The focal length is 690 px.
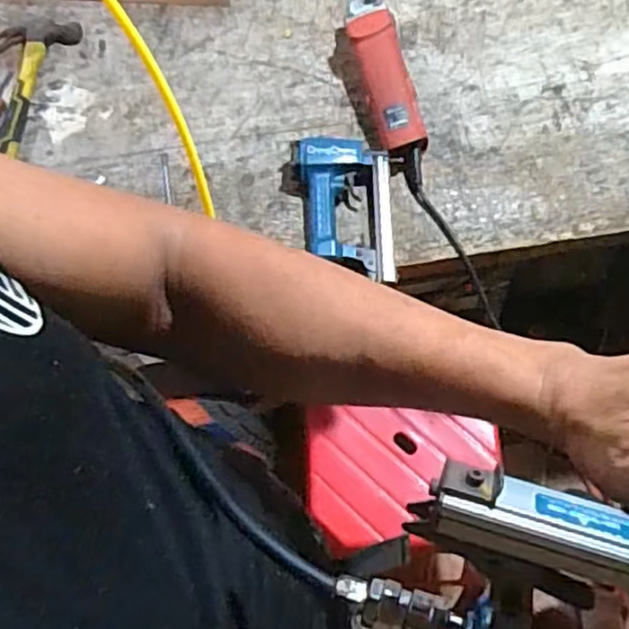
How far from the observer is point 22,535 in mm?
238

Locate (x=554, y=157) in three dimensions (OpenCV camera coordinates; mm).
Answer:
(318, -208, 889)

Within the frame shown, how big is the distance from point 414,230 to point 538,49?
0.355 meters

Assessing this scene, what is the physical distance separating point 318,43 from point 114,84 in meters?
0.296

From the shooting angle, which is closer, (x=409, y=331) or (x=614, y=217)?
(x=409, y=331)

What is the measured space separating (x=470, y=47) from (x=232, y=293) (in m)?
0.749

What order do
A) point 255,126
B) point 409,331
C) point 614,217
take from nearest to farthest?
point 409,331 → point 614,217 → point 255,126

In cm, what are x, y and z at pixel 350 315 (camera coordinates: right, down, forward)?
(2.0, 0.0, 37.6)

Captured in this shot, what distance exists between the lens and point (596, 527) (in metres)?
0.256

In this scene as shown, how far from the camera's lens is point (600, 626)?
0.947 ft

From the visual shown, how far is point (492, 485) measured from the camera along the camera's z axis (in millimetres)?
262

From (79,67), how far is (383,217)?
499 mm

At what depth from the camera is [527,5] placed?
3.272 ft

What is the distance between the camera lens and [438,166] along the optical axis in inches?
35.33

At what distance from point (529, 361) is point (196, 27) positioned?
33.96 inches

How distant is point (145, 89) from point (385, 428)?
59.3 centimetres

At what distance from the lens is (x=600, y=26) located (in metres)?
0.977

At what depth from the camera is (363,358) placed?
369 mm

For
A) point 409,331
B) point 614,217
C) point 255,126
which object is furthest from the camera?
point 255,126

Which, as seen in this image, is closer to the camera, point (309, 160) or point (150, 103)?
point (309, 160)

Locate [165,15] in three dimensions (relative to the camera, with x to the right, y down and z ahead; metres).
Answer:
(-0.224, -0.453, 1.035)

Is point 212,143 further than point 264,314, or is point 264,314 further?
point 212,143

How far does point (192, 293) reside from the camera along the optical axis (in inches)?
15.53
